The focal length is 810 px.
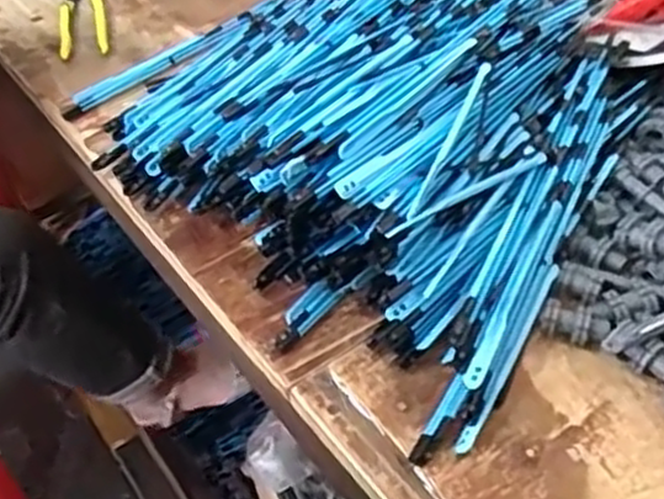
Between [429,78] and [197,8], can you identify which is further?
[197,8]

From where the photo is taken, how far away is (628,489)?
1.579 feet

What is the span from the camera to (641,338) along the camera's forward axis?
1.692ft

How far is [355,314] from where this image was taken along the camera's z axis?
1.822ft

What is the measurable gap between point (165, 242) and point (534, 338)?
10.44 inches

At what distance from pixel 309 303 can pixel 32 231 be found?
35.1cm

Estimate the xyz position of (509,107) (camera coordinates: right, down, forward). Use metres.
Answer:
(0.124, -0.102, 0.595)

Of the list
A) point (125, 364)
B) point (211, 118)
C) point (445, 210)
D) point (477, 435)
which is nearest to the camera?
point (477, 435)

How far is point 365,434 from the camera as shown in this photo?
1.636 ft

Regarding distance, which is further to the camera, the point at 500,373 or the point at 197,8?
the point at 197,8

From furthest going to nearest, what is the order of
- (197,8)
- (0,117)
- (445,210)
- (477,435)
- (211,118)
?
(0,117) > (197,8) > (211,118) > (445,210) > (477,435)

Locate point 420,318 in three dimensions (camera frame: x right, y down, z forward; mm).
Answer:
(54, 42, 530)

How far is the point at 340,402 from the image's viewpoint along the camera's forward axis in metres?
0.513

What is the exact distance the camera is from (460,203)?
0.548 m

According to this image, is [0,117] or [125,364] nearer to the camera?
[125,364]

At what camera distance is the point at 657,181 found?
0.604 meters

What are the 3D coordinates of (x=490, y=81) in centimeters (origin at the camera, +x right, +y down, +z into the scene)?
(10.9, -11.7, 58.0)

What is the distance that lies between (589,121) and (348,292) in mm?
215

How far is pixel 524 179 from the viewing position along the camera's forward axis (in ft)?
1.875

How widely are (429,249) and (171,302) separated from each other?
3.167 ft

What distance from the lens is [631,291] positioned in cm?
55.3

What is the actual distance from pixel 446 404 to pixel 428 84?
21.5 cm

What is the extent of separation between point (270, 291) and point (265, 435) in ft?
1.809
